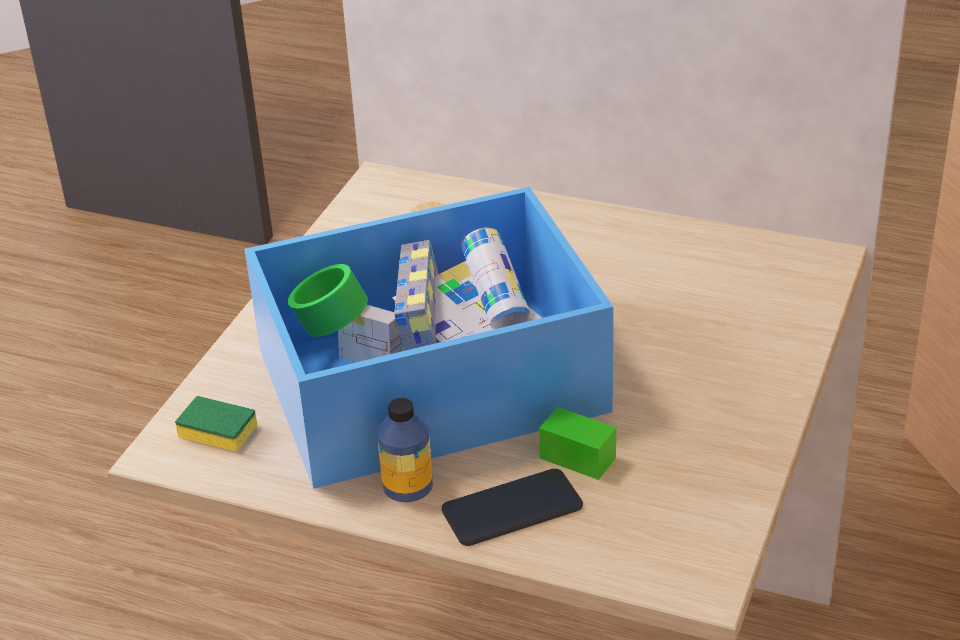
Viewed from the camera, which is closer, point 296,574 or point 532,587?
point 532,587

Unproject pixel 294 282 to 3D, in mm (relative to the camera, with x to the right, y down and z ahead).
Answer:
(-249, -50, 2191)

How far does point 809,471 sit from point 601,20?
0.843 m

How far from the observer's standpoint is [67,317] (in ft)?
11.850

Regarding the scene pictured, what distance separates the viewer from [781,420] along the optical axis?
2088 millimetres

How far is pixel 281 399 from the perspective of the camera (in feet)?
7.000

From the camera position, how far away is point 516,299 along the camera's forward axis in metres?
2.052

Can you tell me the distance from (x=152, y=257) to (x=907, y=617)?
190.6 cm

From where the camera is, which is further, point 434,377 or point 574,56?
point 574,56

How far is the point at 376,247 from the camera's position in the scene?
2.203 metres

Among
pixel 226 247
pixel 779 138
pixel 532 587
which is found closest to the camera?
pixel 532 587

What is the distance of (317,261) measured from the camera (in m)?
2.184

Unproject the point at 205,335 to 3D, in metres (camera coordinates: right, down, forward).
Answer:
(-0.595, 0.034, 3.538)

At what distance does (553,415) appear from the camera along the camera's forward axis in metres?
2.036

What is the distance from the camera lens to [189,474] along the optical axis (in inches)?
80.76

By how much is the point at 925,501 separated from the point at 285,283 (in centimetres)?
143.3

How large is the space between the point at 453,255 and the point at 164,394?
51.51 inches

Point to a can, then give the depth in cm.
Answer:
(495, 278), 206.6 cm
